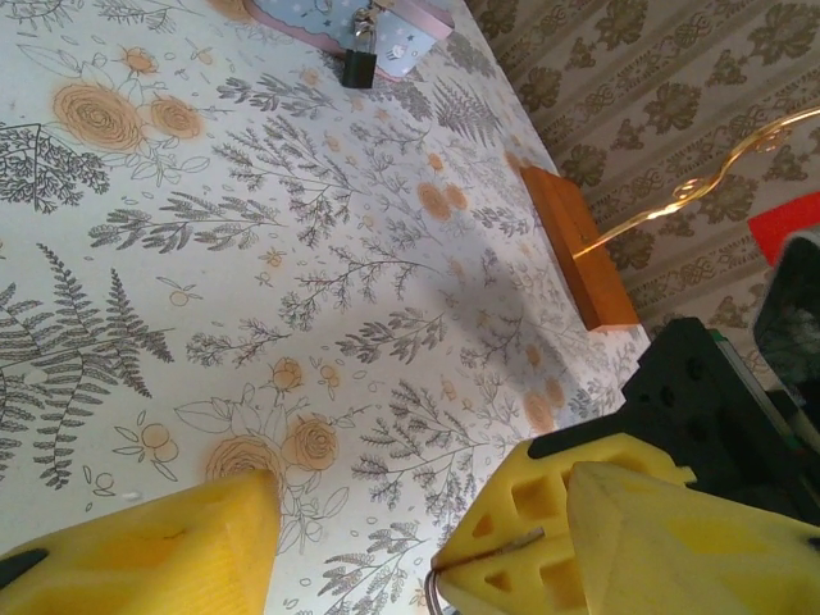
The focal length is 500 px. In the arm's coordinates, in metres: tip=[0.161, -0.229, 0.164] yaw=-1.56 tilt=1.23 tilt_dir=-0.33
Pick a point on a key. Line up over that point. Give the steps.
Key: pixel (518, 542)
Spot straight below the gripper: (146, 581)
Offset right in the picture ≈ 0.040 m
Offset up in the picture ≈ -0.002 m
Picture right, in the arm's axes = (cos(yaw), sin(yaw)) = (cos(-1.56), sin(-1.56)) = (0.011, -1.000)
Picture up, in the arm's axes = (-sin(yaw), cos(yaw)) = (1.000, 0.011)
Move = offset right × picture right + offset up × picture up = 0.040 × (0.011, -1.000) + (-0.002) × (1.000, 0.011) = (-0.002, -0.040) m
Target = tip + move = (0.161, -0.229) + (-0.002, -0.040) = (0.159, -0.269) m
Length of the move = √((-0.002)² + (-0.040)²) = 0.040 m
Already lined up (within 0.02 m)? 0.040 ≥ 0.02, so no
